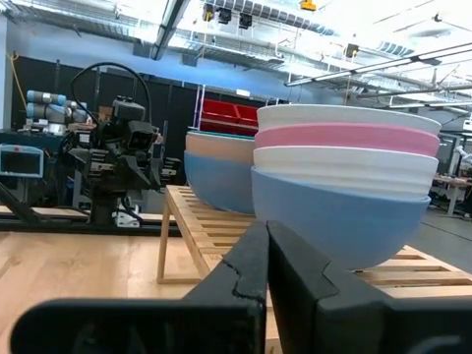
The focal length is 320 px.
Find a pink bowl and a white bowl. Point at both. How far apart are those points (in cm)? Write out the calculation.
Pink bowl: at (391, 138), depth ≈ 20.6 cm
White bowl: at (374, 172), depth ≈ 20.4 cm
Offset across the image ≈ 2.6 cm
Depth offset = 20.6 − 20.4 = 0.2 cm
Straight-line distance = √(offset across the image² + depth offset²) = √(2.6² + 0.2²) = 2.6 cm
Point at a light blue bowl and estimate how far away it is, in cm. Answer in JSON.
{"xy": [359, 227], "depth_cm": 21.4}
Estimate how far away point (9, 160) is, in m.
2.35
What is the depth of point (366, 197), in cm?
20.4
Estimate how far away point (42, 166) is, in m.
2.44
